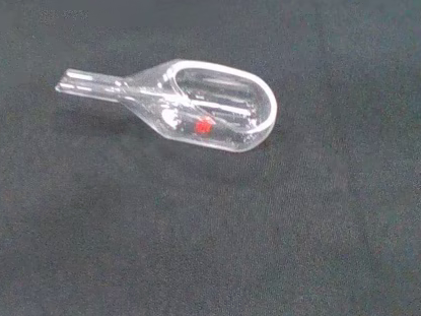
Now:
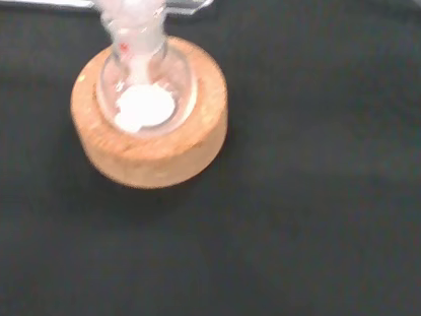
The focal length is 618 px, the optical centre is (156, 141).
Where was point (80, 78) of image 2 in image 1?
out of view
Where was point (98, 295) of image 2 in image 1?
out of view
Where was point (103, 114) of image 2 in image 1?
out of view
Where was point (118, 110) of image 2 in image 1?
out of view
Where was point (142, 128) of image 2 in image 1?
out of view
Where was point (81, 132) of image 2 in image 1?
out of view
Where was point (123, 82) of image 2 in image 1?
out of view
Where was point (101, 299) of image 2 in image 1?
out of view
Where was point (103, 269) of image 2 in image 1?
out of view
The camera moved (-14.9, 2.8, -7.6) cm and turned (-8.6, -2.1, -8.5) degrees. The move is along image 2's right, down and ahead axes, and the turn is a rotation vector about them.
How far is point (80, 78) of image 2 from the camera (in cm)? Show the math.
Same point in image 1: out of view, so can't triangulate
Depth ≈ 32.1 cm
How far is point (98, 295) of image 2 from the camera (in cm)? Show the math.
Same point in image 1: out of view, so can't triangulate
Depth ≈ 28.8 cm
